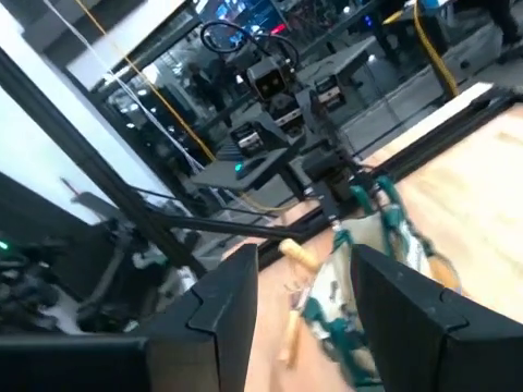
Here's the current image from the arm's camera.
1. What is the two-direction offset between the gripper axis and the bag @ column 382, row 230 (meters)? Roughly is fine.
Move 0.10 meters to the right and 0.12 meters down.
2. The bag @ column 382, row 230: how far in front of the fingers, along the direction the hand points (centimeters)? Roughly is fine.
About 26 centimeters.
